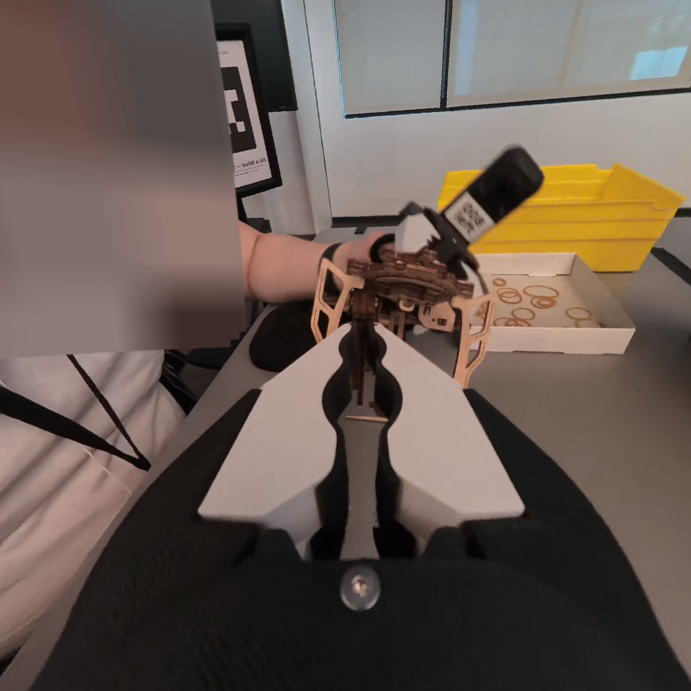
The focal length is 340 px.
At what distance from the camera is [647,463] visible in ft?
0.80

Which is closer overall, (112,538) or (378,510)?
(112,538)

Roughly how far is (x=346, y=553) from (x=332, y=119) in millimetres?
2916

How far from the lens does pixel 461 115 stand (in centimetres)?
234.9

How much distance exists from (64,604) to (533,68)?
3.11 metres

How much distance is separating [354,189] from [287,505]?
9.879 feet

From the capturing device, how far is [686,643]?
166 millimetres

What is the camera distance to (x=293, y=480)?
0.07m

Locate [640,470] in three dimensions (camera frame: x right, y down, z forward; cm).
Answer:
(22.5, 9.6, 24.1)

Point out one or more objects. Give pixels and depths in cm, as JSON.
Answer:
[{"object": "grey table", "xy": [573, 451], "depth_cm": 26.2}, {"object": "wooden model", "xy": [403, 285], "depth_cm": 13.2}, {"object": "white tray", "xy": [564, 336], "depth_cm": 33.5}]

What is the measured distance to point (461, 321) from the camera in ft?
0.45

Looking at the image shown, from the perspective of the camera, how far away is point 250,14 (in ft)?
3.60

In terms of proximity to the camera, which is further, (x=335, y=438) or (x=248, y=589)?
(x=335, y=438)

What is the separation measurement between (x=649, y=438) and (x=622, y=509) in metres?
0.08

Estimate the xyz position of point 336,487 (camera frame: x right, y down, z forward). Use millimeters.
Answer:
(-2, 32, 75)

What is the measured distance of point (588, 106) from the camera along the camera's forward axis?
216.7cm

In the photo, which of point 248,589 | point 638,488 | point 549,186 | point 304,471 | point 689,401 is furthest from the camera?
point 549,186

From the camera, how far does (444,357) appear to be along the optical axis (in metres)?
0.37
